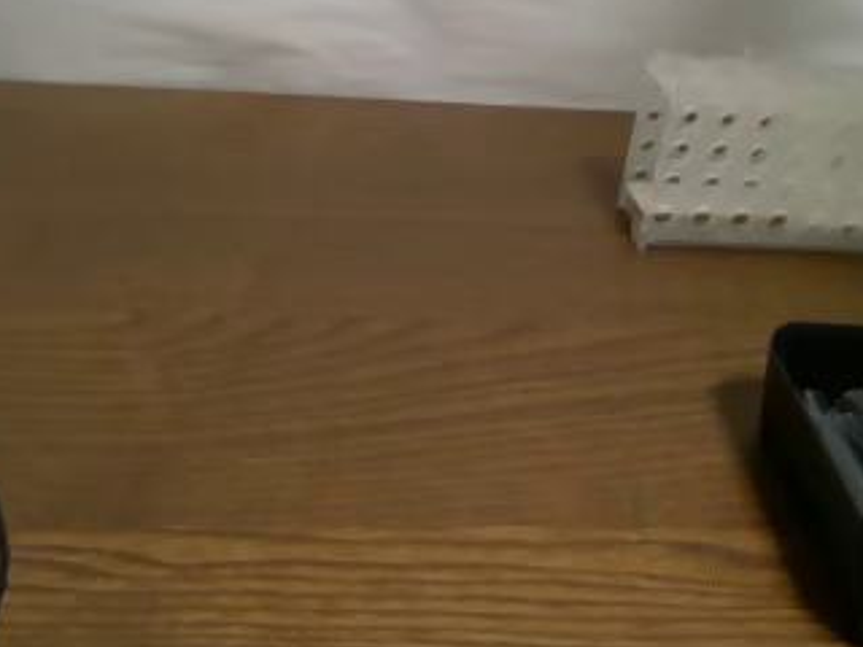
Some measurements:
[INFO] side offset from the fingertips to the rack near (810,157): Right: 183mm.
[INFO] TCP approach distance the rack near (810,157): 373mm.
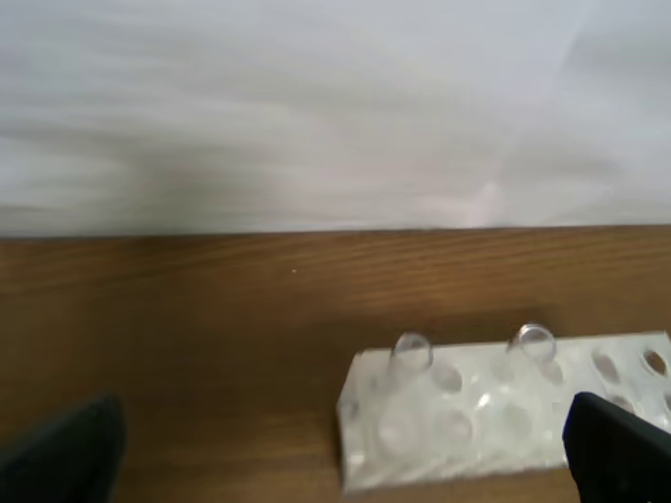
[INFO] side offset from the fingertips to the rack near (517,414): Right: 79mm.
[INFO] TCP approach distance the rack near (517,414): 94mm.
